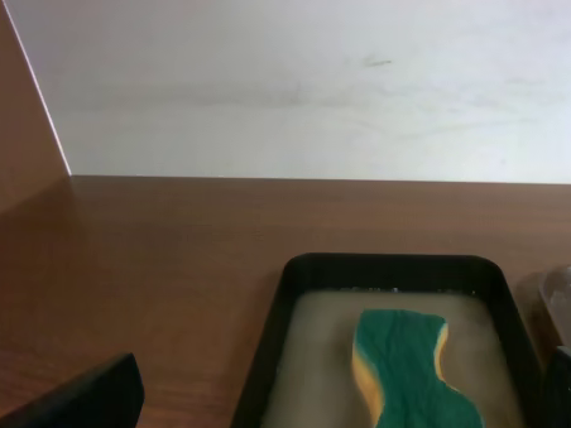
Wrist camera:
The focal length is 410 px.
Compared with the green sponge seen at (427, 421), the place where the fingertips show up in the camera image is higher.
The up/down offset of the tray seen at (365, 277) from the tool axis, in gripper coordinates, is 0.136m down.
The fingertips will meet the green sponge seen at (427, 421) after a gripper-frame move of 0.048m to the right, 0.133m down and 0.093m forward.
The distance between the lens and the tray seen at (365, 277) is 0.382m.
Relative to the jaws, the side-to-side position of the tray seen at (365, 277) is 0.018m to the right.
